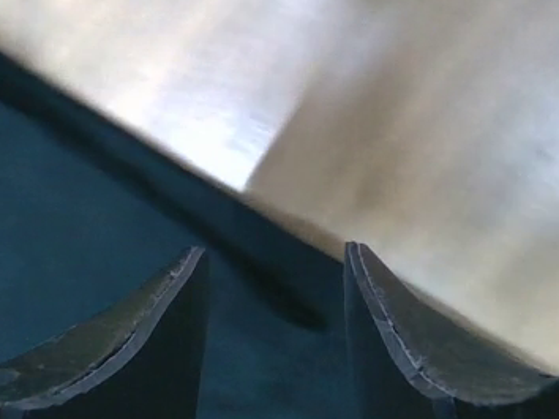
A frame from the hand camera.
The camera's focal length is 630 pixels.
Query: How much distance separates the camera from point x=106, y=370, in mm?
Result: 79
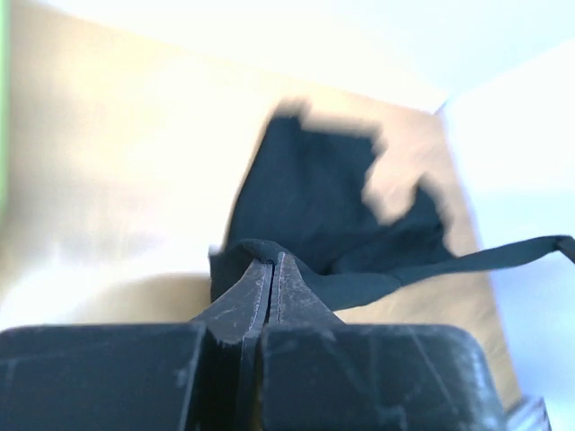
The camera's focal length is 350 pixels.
Query: How much distance separates the camera from point x=489, y=113, in mm?
Result: 850
